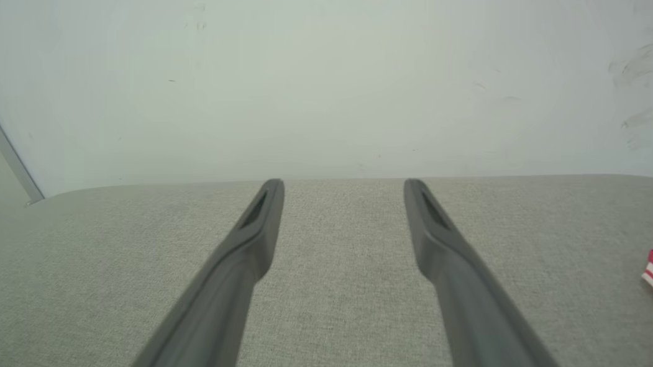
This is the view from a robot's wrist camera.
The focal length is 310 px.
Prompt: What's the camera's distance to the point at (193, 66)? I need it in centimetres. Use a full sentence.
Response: Looking through the camera, the point at (193, 66) is about 60.5cm away.

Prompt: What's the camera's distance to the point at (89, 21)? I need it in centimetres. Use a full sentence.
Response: Looking through the camera, the point at (89, 21) is about 61.2cm away.

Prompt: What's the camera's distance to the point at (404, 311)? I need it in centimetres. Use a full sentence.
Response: Looking through the camera, the point at (404, 311) is about 23.5cm away.

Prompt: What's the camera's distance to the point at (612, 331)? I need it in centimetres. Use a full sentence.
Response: Looking through the camera, the point at (612, 331) is about 19.5cm away.

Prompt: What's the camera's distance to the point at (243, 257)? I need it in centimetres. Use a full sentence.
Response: Looking through the camera, the point at (243, 257) is about 7.6cm away.

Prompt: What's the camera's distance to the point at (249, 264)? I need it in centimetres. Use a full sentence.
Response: Looking through the camera, the point at (249, 264) is about 7.7cm away.

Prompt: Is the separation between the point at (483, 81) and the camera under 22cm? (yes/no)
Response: No

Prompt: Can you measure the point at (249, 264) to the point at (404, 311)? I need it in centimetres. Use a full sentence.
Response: The distance from the point at (249, 264) to the point at (404, 311) is 19.3cm.

